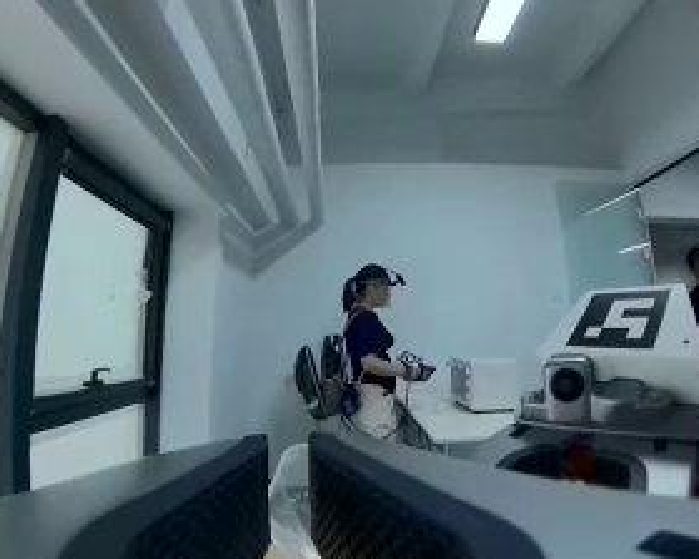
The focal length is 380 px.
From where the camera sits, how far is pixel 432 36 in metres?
2.534

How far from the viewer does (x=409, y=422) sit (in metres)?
2.054

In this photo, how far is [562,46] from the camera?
2.728 metres

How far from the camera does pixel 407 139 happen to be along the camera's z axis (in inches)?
119.46

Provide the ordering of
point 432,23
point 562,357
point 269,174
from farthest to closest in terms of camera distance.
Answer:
point 432,23 > point 269,174 > point 562,357

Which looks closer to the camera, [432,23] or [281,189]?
[281,189]

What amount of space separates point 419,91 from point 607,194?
1.845 m

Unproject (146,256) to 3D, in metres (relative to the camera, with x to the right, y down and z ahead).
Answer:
(-0.988, -0.103, 1.682)

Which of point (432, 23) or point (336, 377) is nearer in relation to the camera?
point (336, 377)

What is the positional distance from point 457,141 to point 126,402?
2983mm

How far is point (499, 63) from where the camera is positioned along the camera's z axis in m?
2.990

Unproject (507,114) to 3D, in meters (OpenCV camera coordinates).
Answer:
(1.422, -1.420, 3.124)

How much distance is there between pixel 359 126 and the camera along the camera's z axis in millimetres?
3038

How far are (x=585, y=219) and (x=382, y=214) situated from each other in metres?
1.701

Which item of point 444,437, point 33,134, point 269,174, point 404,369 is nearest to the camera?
point 33,134

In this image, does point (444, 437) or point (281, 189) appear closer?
point (444, 437)

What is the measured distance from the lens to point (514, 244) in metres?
2.901

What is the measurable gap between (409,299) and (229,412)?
1.472 metres

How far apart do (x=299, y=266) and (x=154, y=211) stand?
132.7 centimetres

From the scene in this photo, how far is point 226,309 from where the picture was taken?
2.021 m

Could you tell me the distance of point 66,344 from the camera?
1070mm

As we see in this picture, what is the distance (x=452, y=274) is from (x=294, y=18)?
88.16 inches

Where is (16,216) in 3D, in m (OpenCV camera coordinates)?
(-0.920, -0.166, 0.801)
